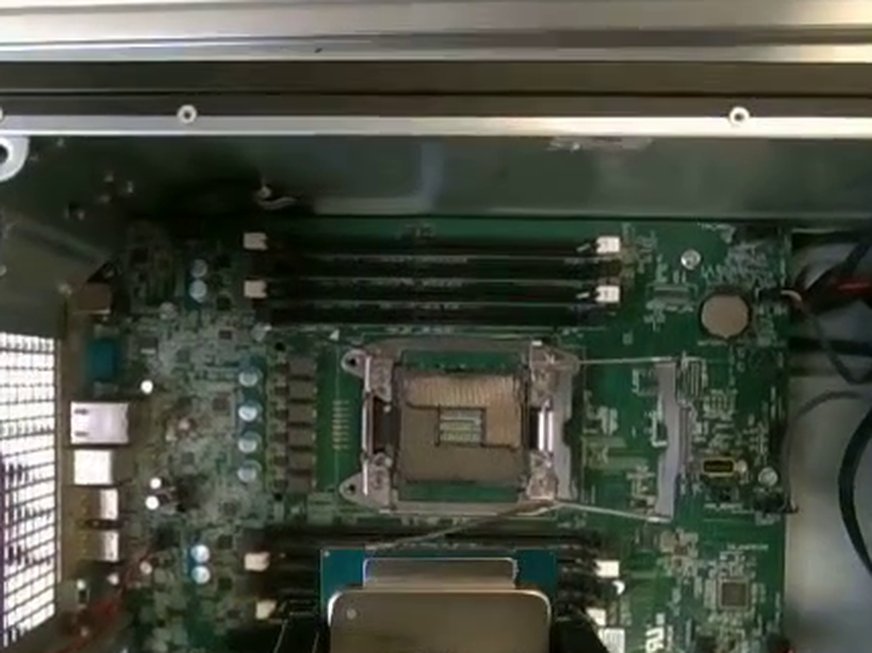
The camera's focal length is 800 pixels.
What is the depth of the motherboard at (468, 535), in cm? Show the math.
Actual size ≈ 29.4 cm
Edge pixels: (120, 529), (783, 542)
Size in pixels = √((783 − 120)² + (542 − 529)²) = 663 px
Distance from the camera = focal length × actual size / size in pixels = 800 × 29.4 / 663 = 35.5 cm
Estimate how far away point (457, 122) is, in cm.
20.1
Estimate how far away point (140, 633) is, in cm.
36.2
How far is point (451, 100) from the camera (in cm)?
20.1
